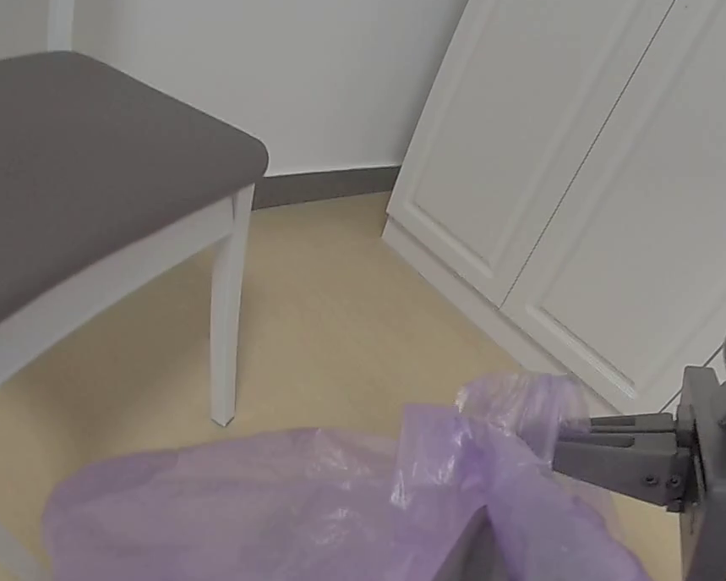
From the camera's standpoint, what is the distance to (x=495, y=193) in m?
0.845

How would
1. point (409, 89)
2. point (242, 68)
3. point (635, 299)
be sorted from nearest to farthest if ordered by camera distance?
point (635, 299) → point (242, 68) → point (409, 89)

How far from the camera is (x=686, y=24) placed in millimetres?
484

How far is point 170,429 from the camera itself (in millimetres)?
647

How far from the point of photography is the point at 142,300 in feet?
2.676

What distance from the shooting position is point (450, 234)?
0.963 metres

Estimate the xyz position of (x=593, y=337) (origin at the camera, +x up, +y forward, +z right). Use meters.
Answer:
(-0.094, 0.756, 0.434)

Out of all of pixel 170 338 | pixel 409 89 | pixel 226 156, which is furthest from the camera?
pixel 409 89

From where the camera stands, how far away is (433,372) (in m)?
0.860

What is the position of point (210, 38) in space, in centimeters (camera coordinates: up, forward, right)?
(45.9, 77.8, -31.3)

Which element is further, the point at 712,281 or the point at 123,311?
the point at 123,311

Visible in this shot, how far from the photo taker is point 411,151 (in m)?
0.992

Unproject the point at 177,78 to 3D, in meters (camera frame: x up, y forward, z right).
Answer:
(0.387, 0.796, -0.373)

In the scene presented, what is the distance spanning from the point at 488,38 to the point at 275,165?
57.7 cm

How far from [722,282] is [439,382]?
55.0 cm

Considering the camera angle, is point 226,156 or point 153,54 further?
point 153,54

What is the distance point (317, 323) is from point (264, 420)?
245 millimetres

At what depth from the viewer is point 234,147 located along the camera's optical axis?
40.9cm

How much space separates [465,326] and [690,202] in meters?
0.562

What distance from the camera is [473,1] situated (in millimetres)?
770

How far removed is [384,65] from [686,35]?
73.6cm

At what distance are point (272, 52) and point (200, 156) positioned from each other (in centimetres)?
61.8

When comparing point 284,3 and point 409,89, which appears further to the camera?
point 409,89
